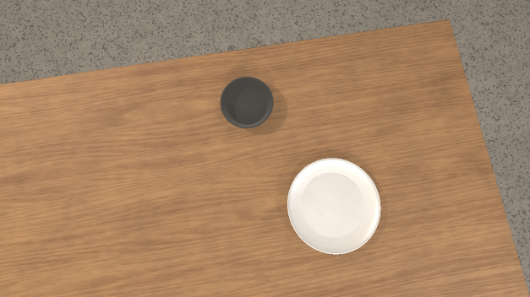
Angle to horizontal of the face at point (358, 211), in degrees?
0 deg
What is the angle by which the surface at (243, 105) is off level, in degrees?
0 deg
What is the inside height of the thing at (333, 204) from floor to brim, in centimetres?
1cm
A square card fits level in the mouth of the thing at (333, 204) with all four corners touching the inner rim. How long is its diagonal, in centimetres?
17cm
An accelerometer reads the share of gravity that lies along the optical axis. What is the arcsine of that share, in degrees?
84 deg
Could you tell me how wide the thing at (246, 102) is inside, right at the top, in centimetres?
10cm
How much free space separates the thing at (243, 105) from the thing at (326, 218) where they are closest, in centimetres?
12cm
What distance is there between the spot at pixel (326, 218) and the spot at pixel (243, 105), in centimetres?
27cm
